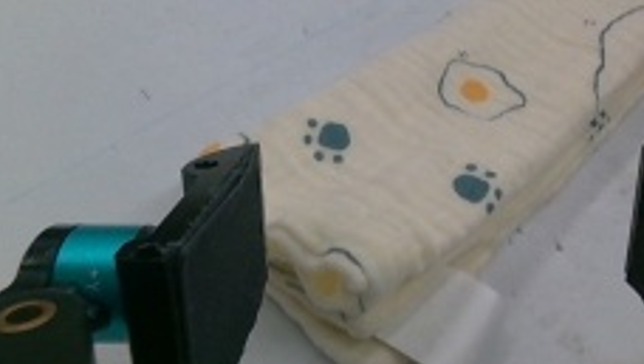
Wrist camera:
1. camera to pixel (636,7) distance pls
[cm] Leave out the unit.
23.5
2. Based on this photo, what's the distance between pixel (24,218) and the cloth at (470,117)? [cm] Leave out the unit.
13.6
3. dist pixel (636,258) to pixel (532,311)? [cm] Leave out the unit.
8.2
